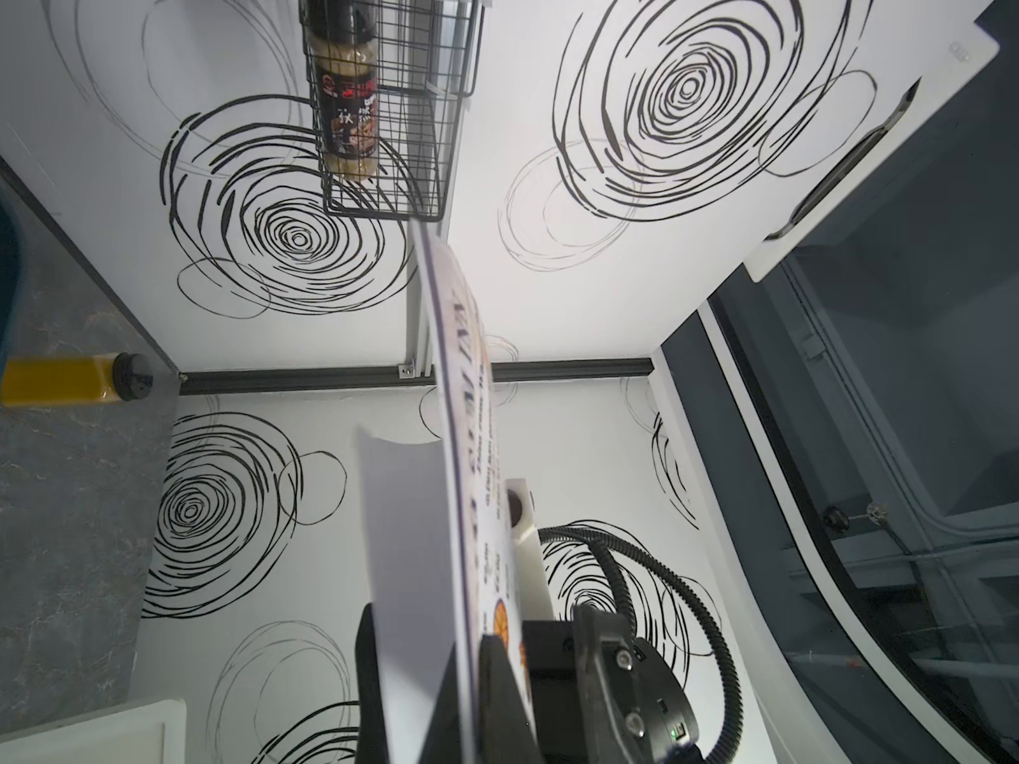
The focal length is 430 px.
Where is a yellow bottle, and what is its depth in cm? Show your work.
Pixel: (60, 377)
Opposite edges: (74, 357), (76, 404)
Size in the image = √((76 − 74)² + (404 − 357)²) = 47 px
Physical size ≈ 4.1 cm
Depth = focal length × physical size ÷ size in the image = 430 × 4.1 ÷ 47 = 37.5 cm
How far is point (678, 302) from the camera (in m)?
0.800
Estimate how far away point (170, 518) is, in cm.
68.8
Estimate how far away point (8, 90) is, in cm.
37.5
